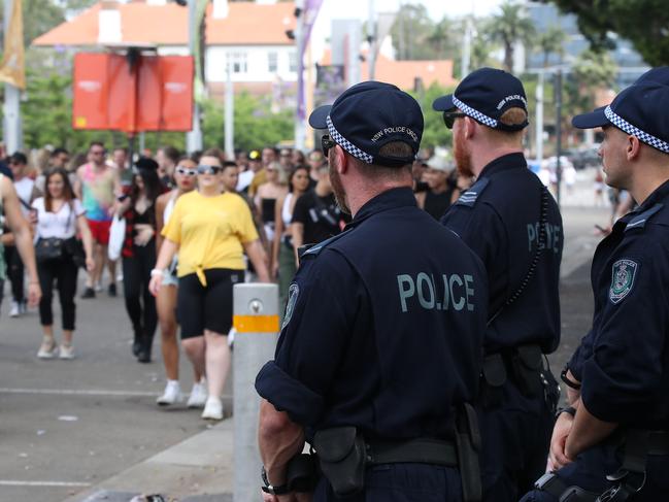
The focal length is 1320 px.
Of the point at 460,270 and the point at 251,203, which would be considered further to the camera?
the point at 251,203

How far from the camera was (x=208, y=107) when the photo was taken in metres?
78.9

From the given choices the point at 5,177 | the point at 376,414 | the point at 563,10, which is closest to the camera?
the point at 376,414

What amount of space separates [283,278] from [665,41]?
9.31 m

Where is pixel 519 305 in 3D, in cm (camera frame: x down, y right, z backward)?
(20, 67, -478)

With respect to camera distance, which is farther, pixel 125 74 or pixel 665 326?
pixel 125 74

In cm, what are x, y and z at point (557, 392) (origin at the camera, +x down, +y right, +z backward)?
(53, 83, -493)

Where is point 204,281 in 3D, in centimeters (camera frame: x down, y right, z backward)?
(23, -98, -997)

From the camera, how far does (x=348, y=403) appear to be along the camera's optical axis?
3.47 meters

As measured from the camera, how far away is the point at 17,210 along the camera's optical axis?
9531 mm

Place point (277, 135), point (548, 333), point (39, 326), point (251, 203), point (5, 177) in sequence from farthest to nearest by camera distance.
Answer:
1. point (277, 135)
2. point (39, 326)
3. point (251, 203)
4. point (5, 177)
5. point (548, 333)

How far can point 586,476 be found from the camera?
3.79 meters

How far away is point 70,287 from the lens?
12859 millimetres

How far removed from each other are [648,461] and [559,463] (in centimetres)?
38

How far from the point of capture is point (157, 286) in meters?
9.84

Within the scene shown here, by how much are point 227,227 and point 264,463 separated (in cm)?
650

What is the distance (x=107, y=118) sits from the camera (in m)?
18.5

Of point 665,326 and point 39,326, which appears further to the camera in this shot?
point 39,326

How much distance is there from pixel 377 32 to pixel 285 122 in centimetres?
5345

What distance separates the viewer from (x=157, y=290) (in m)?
9.87

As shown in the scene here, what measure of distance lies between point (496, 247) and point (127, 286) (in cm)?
821

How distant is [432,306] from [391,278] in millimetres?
150

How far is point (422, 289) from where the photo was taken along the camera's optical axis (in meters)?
3.51
